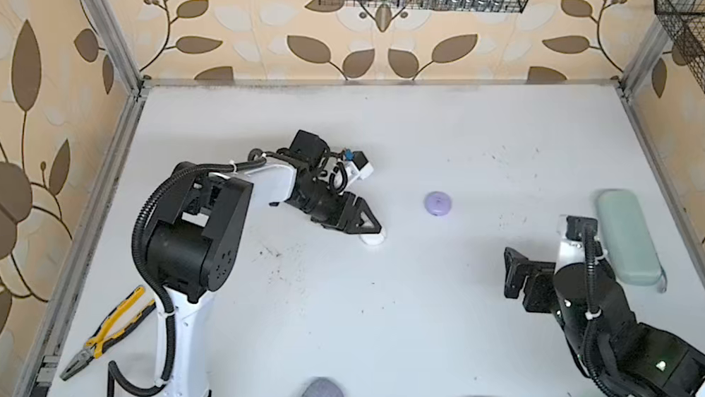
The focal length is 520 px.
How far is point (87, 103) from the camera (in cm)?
106.5
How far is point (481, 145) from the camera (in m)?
1.11
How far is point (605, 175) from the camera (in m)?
1.06
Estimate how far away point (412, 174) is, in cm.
106.7
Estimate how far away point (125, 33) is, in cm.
116.3
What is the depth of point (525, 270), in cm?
70.6
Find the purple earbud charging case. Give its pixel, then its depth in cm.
(437, 203), 100.0 cm
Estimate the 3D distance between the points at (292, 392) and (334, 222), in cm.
27.0
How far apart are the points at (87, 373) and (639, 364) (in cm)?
78.9
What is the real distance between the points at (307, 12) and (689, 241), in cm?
89.4
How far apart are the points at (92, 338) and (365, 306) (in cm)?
45.3
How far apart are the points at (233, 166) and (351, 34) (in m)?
0.61
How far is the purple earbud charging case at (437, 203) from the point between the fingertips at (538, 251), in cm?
24.4
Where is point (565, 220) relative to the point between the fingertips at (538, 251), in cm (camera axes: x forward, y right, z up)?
-9.9, 0.1, 6.4
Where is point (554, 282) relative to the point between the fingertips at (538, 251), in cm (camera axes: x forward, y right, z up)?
-19.1, -5.1, 0.7
